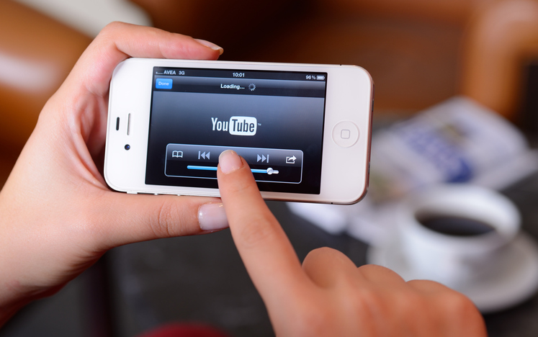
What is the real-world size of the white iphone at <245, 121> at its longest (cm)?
About 11.3 cm.
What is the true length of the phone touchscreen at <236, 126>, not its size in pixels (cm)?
About 7.5 cm.
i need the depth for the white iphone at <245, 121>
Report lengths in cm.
About 23.6 cm.
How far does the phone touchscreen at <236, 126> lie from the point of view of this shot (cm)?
About 23.6 cm.
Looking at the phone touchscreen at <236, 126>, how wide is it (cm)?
About 5.2 cm.
